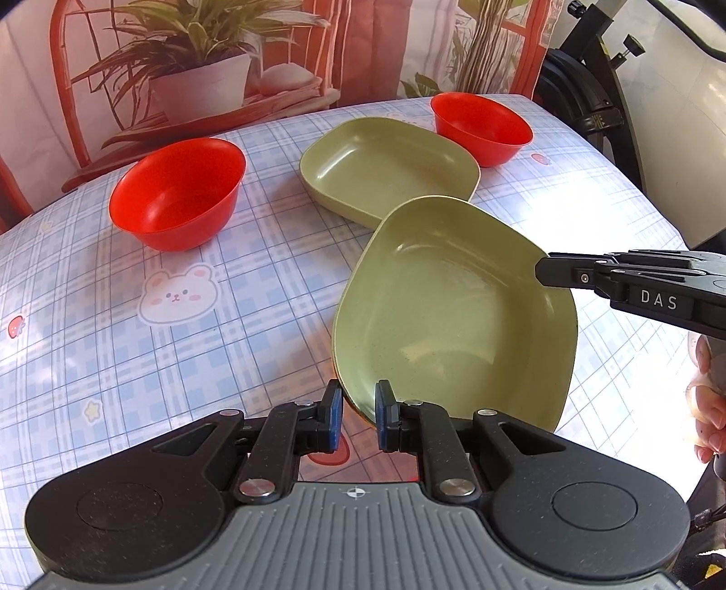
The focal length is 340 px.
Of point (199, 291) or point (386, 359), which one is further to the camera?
point (199, 291)

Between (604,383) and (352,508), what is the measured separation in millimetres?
264

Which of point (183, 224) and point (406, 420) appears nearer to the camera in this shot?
point (406, 420)

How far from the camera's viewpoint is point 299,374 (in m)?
0.210

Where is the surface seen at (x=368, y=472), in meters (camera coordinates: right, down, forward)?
(0.008, 0.097, 0.183)

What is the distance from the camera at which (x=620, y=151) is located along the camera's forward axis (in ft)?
1.857

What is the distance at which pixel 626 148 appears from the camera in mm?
545

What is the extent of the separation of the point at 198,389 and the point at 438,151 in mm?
298

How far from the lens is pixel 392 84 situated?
0.512 meters

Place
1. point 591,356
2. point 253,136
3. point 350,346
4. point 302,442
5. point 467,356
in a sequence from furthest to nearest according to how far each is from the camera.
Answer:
point 253,136
point 591,356
point 467,356
point 350,346
point 302,442

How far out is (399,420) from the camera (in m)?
0.106

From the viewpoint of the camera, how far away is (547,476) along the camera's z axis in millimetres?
57

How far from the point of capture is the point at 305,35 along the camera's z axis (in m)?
0.368

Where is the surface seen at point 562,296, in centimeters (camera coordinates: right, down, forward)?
(13.2, -0.6, 18.7)

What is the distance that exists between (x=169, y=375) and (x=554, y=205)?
397 millimetres

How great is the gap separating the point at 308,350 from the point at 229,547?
17.8 centimetres

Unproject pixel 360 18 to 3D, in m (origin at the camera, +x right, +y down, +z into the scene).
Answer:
(0.008, -0.434, 0.374)

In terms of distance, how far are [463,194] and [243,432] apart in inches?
10.55

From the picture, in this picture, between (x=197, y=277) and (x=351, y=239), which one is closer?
(x=197, y=277)

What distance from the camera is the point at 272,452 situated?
7.1 centimetres

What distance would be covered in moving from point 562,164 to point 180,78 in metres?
0.527

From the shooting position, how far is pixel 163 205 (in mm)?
264

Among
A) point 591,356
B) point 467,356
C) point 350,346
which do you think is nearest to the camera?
point 350,346
